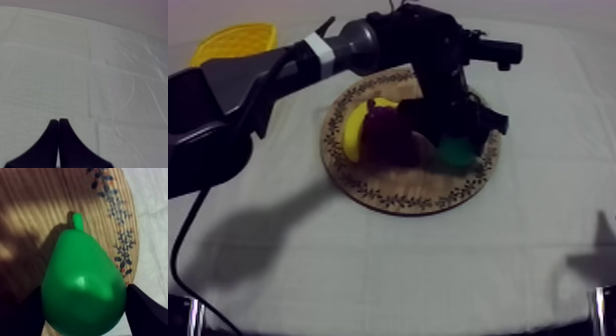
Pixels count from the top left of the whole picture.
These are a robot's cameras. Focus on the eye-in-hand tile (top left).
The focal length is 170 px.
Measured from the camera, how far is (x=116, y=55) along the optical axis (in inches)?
19.83

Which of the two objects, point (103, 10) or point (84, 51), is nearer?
point (84, 51)

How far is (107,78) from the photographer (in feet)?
1.371

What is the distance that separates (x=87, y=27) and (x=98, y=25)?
0.059m

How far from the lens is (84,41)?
0.503 metres

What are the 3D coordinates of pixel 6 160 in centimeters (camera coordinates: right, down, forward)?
(-11.1, 11.3, 21.9)

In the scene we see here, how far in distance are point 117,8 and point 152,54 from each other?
0.695 feet

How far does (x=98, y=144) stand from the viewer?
292mm

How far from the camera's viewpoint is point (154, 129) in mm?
360

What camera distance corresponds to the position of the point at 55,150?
0.077 m

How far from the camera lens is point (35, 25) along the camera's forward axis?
48.6cm

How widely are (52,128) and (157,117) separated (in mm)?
359

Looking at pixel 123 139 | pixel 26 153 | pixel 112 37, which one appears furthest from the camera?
pixel 112 37

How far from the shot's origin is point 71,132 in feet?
0.296

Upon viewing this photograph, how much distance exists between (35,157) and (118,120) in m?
0.297

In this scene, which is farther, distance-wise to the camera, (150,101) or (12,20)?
(12,20)

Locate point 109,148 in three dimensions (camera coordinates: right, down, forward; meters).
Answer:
(0.047, 0.115, 0.295)
